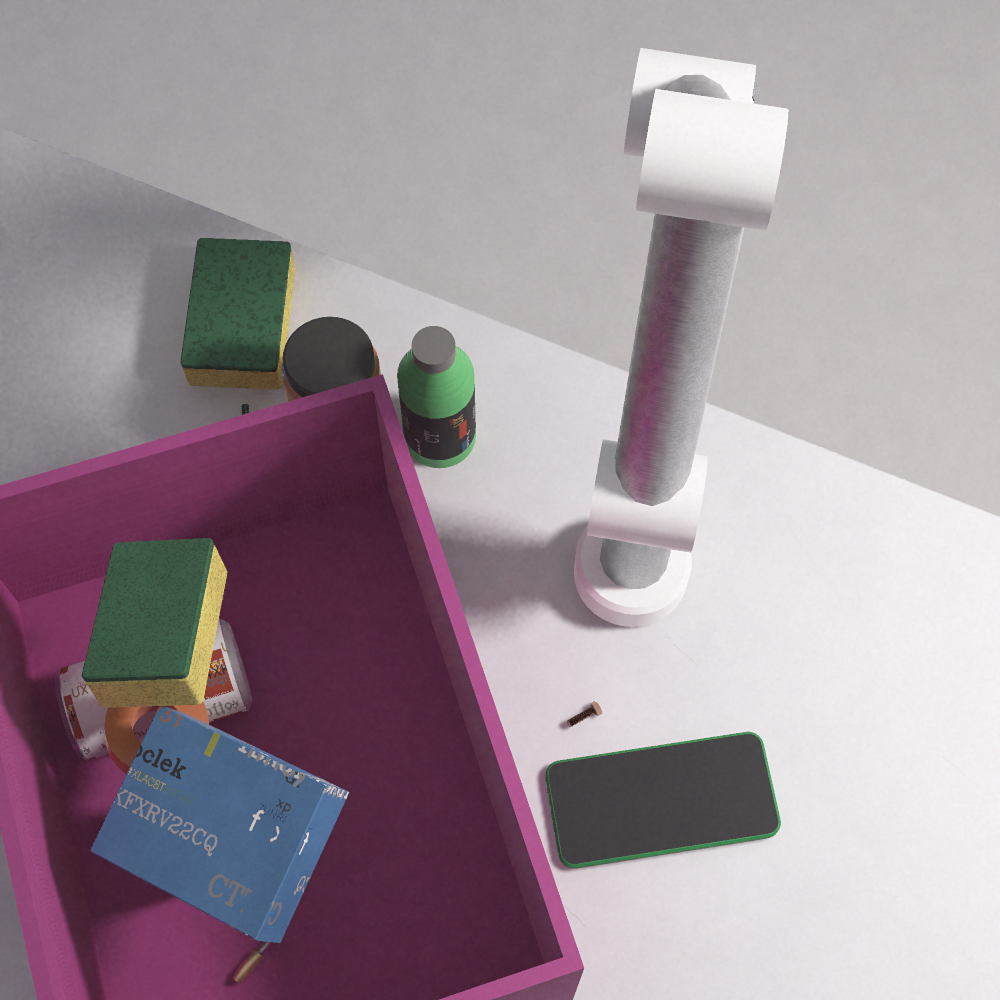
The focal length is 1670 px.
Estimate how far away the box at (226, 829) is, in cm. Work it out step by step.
Actual size ≈ 13.1 cm
Edges: (124, 780), (312, 870)
Size in pixels = √((312 - 124)² + (870 - 780)²) = 208 px
Distance = focal length · actual size / size in pixels = 1670 · 13.1 / 208 = 105.2 cm
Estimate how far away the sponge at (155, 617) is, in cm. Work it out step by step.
Actual size ≈ 10.8 cm
Edges: (139, 706), (170, 540)
Size in pixels = √((170 - 139)² + (706 - 540)²) = 169 px
Distance = focal length · actual size / size in pixels = 1670 · 10.8 / 169 = 106.7 cm
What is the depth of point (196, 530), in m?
1.206
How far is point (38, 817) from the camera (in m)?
1.057
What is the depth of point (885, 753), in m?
1.178
